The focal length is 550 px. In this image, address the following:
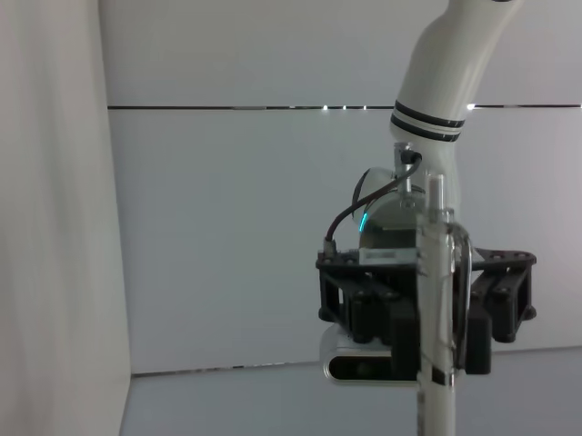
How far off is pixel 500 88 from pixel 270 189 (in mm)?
382

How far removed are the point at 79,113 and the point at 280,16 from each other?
314mm

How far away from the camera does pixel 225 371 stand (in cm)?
89.4

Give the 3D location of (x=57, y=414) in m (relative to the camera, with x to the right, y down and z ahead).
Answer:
(-0.201, 0.164, 0.465)

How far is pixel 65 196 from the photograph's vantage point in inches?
20.05

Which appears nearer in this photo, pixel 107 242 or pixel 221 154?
pixel 107 242

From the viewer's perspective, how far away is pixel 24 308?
0.393 metres

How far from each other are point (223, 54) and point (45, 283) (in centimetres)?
44.1

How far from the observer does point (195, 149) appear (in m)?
0.805

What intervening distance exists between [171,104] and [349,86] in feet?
0.842

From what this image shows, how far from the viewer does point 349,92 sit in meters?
0.803

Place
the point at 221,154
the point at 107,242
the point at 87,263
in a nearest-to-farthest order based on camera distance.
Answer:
the point at 87,263 < the point at 107,242 < the point at 221,154

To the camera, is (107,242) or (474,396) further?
(474,396)

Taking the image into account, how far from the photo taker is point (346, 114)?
814mm

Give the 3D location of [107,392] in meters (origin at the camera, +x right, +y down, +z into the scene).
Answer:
(-0.231, 0.212, 0.677)

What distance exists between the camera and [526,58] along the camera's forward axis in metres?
0.838

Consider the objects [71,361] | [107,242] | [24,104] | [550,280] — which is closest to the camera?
[24,104]

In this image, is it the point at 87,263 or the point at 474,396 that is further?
the point at 474,396

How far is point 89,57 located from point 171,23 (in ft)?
0.488

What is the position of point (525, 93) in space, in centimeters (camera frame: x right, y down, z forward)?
(34.9, -19.4, 85.1)

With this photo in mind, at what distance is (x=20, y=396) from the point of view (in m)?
0.379

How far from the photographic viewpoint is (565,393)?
33.50 inches

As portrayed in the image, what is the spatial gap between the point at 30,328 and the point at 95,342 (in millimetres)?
226
